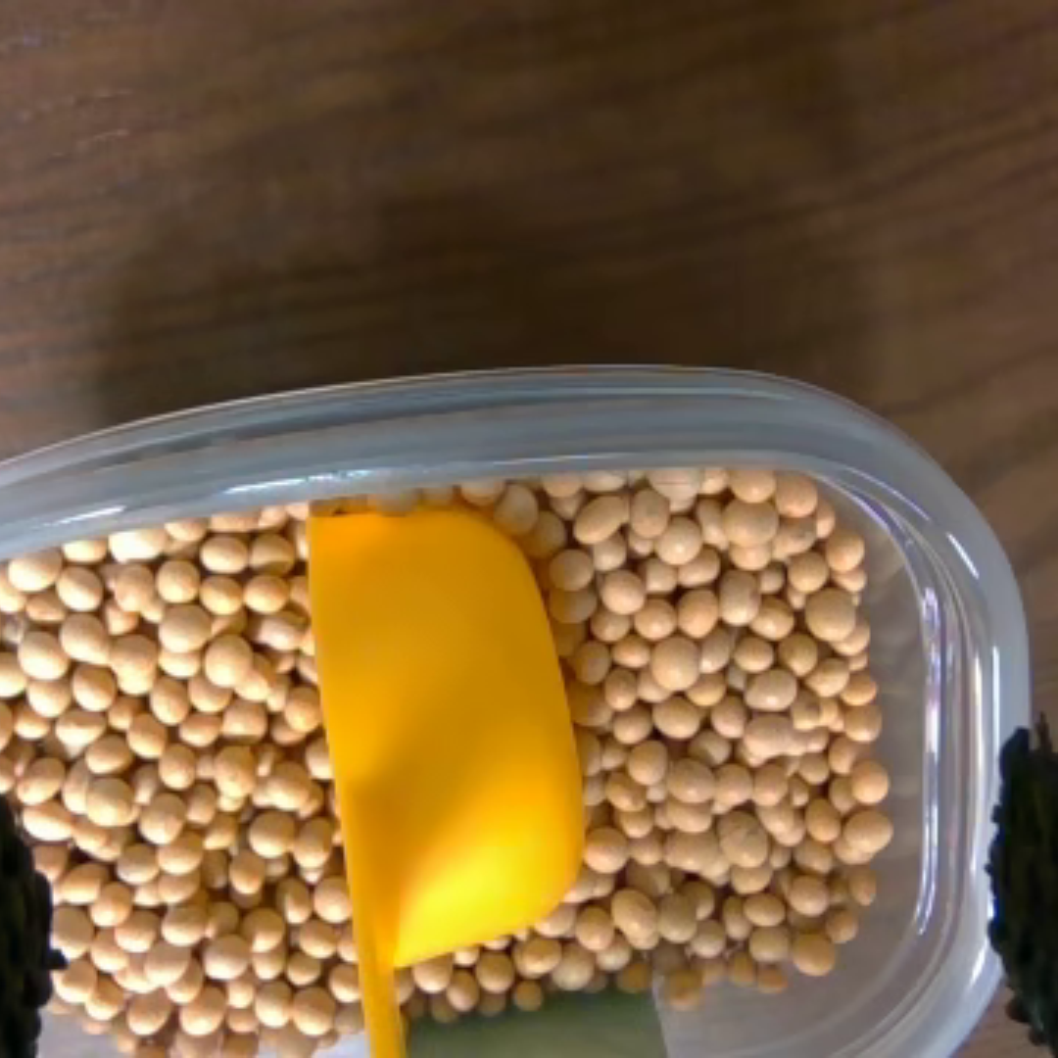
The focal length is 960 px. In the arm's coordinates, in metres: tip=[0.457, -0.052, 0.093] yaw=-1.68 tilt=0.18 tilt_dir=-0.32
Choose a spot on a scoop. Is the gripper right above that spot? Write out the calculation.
Scoop: pixel (439, 662)
Spot straight below the gripper: (475, 710)
Offset right in the picture ≈ -0.005 m
Offset up in the picture ≈ 0.007 m
Picture right, in the arm's axes = (cos(yaw), sin(yaw)) = (cos(-1.68), sin(-1.68)) = (-0.109, -0.994)
Picture up, in the arm's axes = (-sin(yaw), cos(yaw)) = (0.994, -0.109)
Move = offset right × picture right + offset up × picture up = -0.005 × (-0.109, -0.994) + 0.007 × (0.994, -0.109) = (0.008, 0.004) m
New position = tip + move = (0.457, -0.052) + (0.008, 0.004) = (0.465, -0.048) m
Length of the move = √(0.008² + 0.004²) = 0.009 m
Lined up (within 0.02 m)? 0.009 < 0.02, so yes
